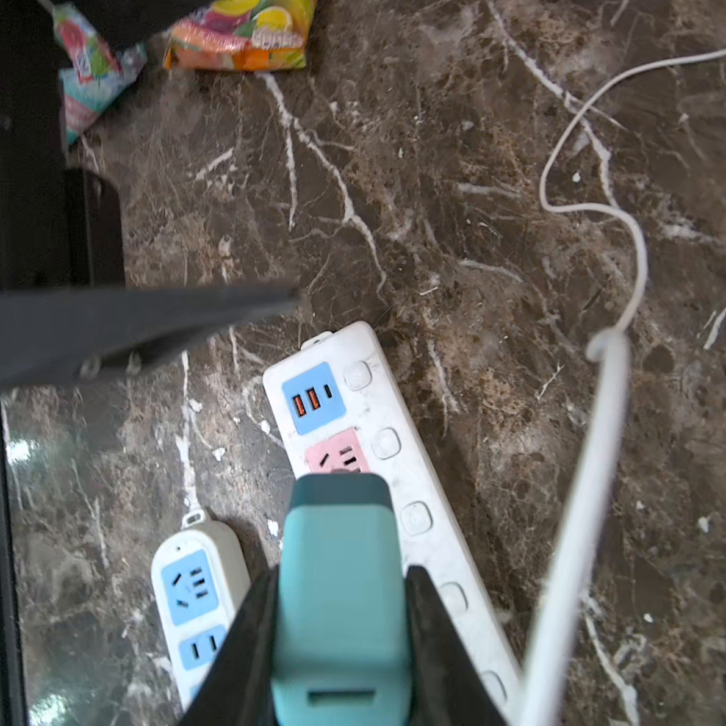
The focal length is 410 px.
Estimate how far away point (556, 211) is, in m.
0.272
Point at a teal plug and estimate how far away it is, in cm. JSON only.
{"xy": [340, 681], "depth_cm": 7.2}
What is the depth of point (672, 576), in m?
0.224
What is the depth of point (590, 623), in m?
0.228
